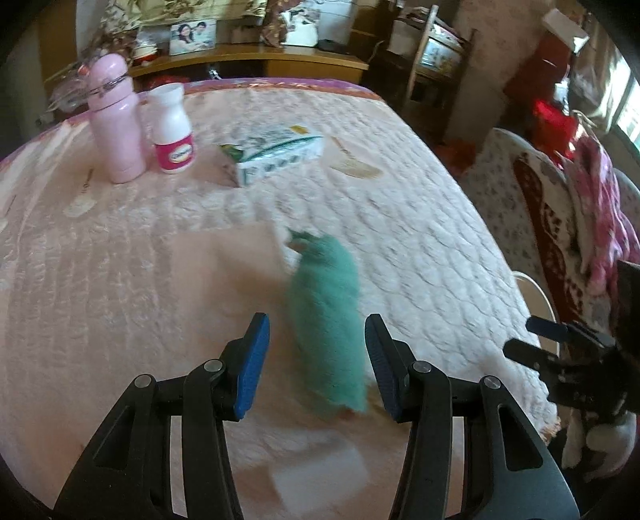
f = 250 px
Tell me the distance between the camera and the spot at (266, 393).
Somewhere near 15.6 cm.
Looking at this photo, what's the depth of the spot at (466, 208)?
32.7 cm from the camera.
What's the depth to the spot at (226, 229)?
I'd say 22.5 cm.
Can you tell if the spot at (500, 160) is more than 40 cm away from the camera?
yep
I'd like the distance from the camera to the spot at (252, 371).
The spot at (252, 371) sits about 8.5 cm away.
